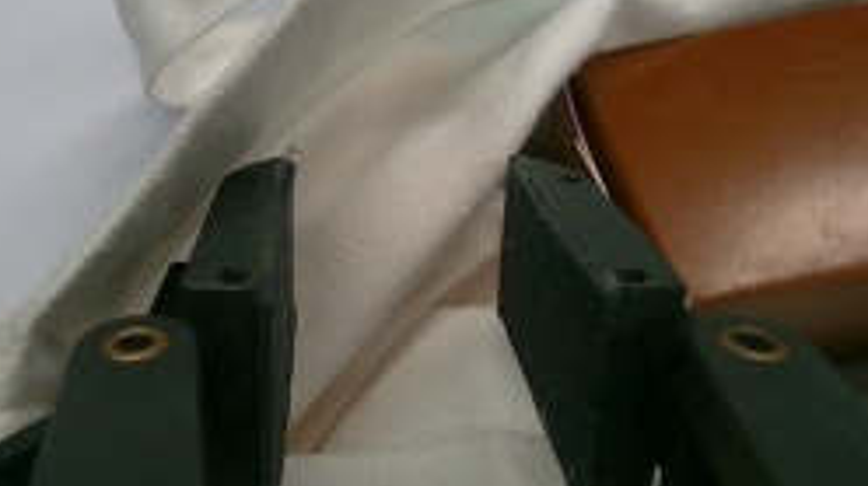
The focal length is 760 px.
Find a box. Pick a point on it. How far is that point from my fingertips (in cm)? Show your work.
Where the fingertips would meet: at (387, 229), depth ≈ 11.4 cm
Box: at (824, 148), depth ≈ 11.4 cm
Ahead = object depth − fingertip depth = 11.4 − 11.4 = 0.0 cm
Right of the fingertips ≈ 6.6 cm
Down from the fingertips ≈ -1.2 cm
Total distance = √(ahead² + right² + down²) = √(0.0² + 6.6² + (-1.2)²) = 6.7 cm
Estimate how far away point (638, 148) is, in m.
0.12
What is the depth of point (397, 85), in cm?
13.8
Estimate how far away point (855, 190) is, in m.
0.11
